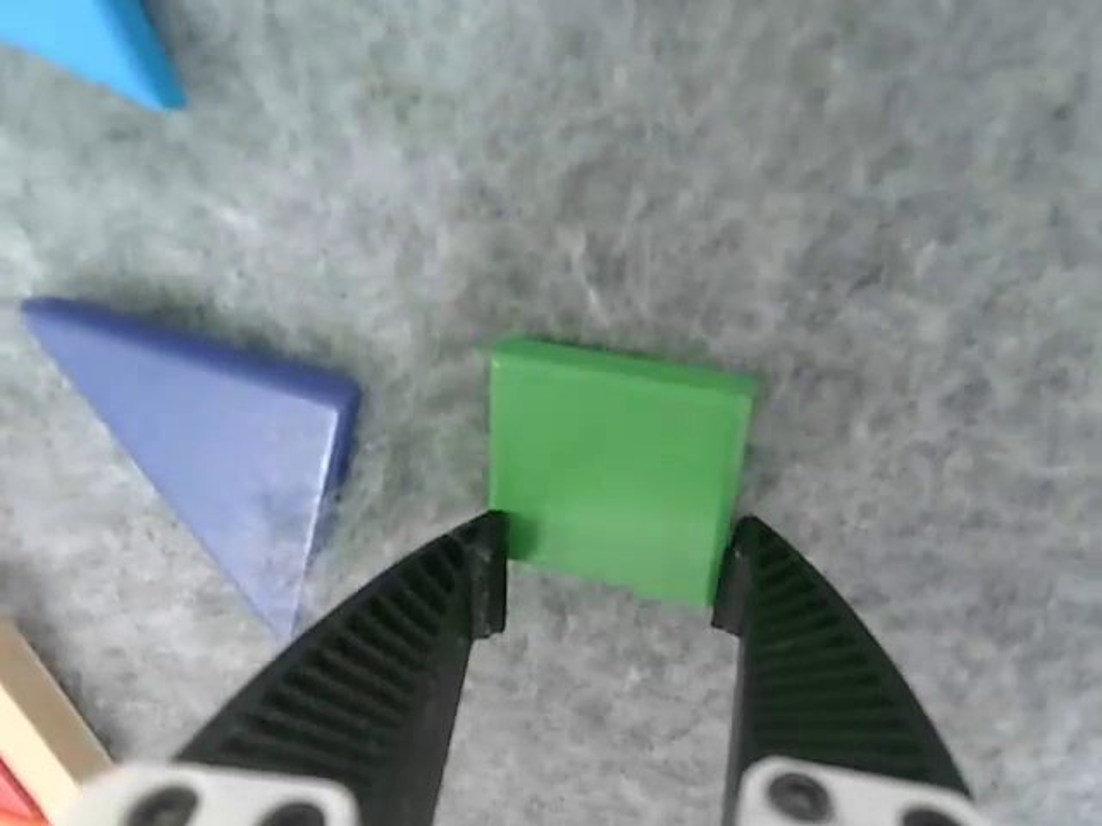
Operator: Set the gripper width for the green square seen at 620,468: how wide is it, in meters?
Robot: about 0.035 m
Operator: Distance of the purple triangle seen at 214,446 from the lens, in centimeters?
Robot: about 11.4 cm
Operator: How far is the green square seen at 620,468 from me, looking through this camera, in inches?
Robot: about 4.2 in
